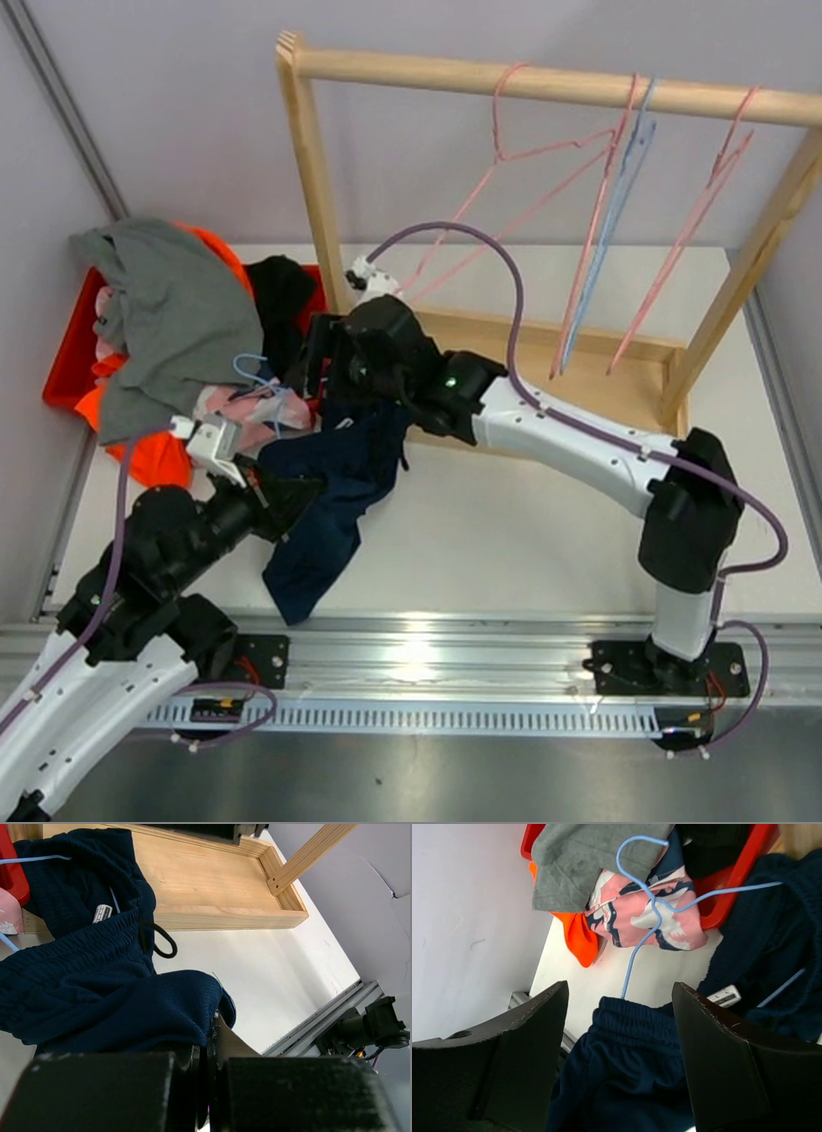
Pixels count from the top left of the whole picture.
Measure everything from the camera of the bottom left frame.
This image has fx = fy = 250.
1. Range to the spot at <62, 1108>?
0.03 m
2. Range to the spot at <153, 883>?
0.45 m
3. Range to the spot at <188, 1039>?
0.09 m
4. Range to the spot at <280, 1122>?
0.03 m
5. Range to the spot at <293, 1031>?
0.49 m
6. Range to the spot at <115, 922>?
0.22 m
